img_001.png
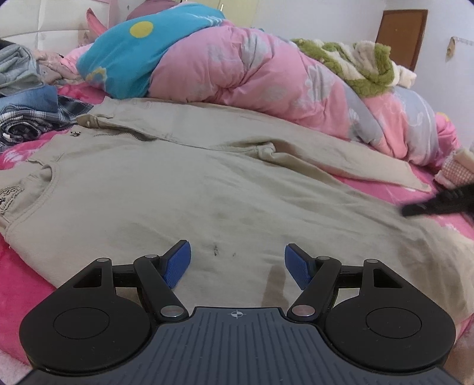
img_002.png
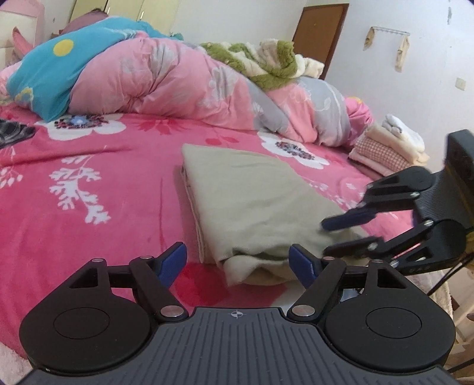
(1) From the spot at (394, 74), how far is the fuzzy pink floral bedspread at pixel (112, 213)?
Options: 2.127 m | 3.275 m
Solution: 2.127 m
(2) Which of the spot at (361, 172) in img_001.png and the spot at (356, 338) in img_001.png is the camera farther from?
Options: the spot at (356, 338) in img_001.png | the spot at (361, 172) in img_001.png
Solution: the spot at (361, 172) in img_001.png
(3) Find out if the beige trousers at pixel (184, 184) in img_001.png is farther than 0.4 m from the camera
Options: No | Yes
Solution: No
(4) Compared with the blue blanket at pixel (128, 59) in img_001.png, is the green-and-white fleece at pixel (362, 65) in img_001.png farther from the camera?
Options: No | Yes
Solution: Yes
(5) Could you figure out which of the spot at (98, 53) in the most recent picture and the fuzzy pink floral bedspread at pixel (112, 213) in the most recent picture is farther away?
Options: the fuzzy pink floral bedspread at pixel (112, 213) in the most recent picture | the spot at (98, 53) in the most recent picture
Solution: the spot at (98, 53) in the most recent picture
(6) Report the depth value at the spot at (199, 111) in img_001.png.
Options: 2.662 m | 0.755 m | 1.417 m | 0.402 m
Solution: 0.402 m
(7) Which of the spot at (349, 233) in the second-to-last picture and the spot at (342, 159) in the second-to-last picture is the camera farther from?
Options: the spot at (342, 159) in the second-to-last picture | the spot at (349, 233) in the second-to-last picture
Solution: the spot at (342, 159) in the second-to-last picture
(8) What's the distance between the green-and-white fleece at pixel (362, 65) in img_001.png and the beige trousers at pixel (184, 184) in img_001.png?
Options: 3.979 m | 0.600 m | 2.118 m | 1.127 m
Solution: 0.600 m
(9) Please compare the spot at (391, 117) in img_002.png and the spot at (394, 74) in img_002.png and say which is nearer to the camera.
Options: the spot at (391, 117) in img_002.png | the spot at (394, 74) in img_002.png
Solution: the spot at (391, 117) in img_002.png
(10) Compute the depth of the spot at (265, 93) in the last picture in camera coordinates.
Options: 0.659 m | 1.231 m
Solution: 0.659 m
